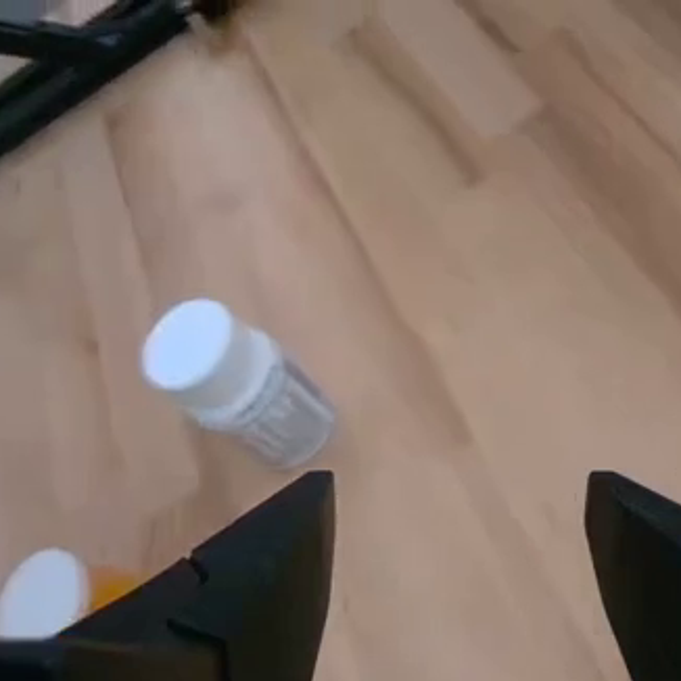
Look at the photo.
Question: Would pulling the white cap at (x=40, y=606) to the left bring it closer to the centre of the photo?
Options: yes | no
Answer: no

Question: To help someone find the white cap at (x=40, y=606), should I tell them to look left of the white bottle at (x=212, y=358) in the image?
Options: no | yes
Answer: yes

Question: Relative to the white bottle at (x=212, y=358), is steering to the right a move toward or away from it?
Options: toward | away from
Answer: away from

